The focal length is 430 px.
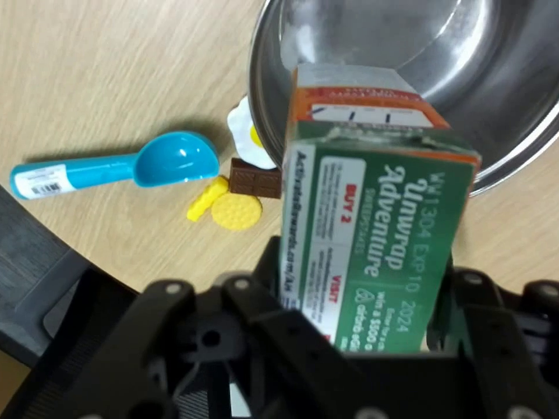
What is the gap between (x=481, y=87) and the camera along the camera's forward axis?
30.4 centimetres

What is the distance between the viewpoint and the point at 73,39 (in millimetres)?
298

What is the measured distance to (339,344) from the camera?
14.0 cm

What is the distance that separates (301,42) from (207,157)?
0.370ft

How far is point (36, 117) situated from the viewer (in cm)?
34.0

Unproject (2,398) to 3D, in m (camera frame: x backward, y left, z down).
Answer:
(-1.860, 1.239, 0.845)

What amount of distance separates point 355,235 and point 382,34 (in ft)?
0.746

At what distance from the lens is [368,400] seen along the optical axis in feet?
0.243

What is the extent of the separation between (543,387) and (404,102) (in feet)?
0.316

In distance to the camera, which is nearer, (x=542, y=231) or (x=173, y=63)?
(x=173, y=63)

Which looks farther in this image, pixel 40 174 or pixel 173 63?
pixel 40 174

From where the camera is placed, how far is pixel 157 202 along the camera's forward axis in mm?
399

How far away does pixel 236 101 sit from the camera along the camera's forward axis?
336 mm

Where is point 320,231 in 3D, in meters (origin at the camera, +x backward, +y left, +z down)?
(-0.119, -0.011, 0.006)

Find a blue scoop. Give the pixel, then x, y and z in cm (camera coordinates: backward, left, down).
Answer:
(120, 169), at (-34.2, 12.9, -3.3)

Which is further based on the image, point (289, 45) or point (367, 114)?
point (289, 45)

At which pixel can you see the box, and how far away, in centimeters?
(375,233), 11.9 centimeters

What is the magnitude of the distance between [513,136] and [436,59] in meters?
0.084

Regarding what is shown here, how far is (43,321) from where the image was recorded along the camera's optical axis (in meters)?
0.686
